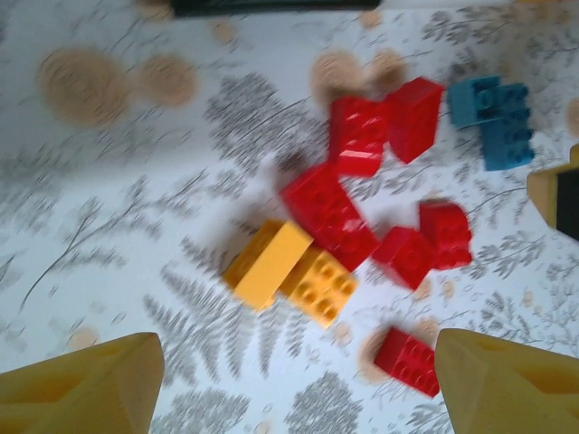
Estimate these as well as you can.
Left/right offset of the orange-yellow plastic brick at (260,268) with respect to the end effector?

0.8 in left

whats the distance gripper tips -> the red lego at (318,202)

approximately 4.8 in

How far does the TCP still need to travel forward to reach the level of the orange-yellow plastic brick at (260,268)?

approximately 3.3 in

